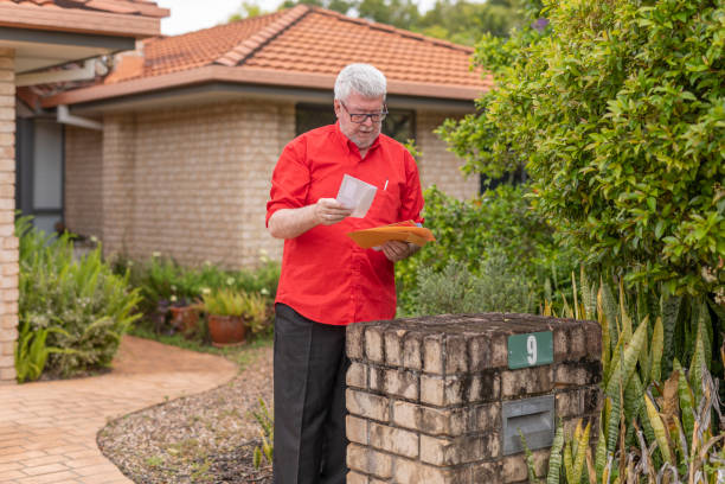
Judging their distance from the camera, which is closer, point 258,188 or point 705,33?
point 705,33

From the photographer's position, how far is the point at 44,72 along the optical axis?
9.34 metres

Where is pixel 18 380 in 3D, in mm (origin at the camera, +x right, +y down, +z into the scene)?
(-3098, 1242, 7445)

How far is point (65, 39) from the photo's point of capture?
7254 millimetres

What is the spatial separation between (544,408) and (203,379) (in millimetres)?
5346

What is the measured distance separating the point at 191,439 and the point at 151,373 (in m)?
2.63

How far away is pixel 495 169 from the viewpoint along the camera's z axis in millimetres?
6008

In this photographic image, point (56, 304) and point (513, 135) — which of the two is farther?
point (56, 304)

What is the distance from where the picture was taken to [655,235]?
3.23 meters

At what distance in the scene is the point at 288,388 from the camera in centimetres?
373

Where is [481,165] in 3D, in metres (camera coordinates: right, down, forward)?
(0.87, -0.56, 6.08)

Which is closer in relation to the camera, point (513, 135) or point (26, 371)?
point (513, 135)

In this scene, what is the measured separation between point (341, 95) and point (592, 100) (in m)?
1.12

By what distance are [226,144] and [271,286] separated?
2.18m

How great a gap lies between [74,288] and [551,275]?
461cm

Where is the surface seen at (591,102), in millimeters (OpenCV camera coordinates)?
(1015, -616, 3662)

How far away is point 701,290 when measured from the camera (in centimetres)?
356

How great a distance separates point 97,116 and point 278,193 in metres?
11.3

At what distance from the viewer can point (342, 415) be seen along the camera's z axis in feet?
12.5

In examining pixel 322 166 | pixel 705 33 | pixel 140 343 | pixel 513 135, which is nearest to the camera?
pixel 705 33

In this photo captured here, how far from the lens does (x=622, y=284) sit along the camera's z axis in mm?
4289

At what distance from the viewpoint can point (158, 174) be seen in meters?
12.8

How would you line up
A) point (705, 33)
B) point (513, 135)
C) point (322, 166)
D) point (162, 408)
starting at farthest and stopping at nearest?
point (162, 408), point (513, 135), point (322, 166), point (705, 33)
